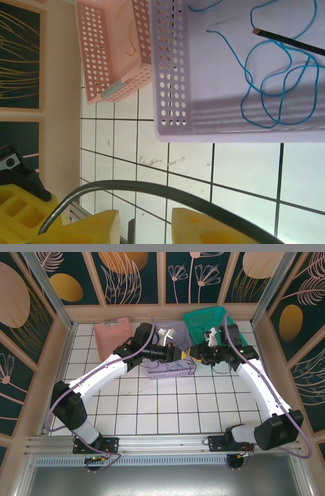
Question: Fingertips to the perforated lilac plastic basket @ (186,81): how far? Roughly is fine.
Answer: Straight-line range from the fingertips to the perforated lilac plastic basket @ (186,81): 33 centimetres.

